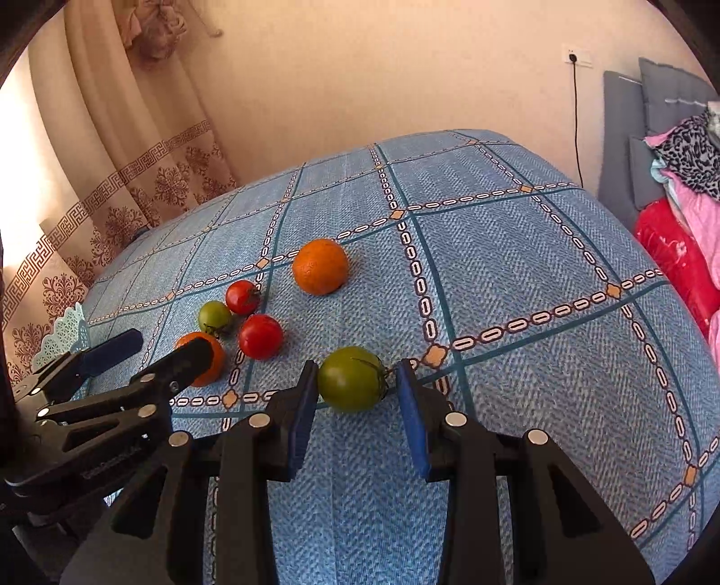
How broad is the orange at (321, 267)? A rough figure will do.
About 0.04m.
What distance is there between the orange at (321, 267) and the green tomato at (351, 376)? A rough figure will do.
About 0.09m.
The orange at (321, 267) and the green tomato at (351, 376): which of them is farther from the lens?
The orange.
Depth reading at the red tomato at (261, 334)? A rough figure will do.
About 0.16m.
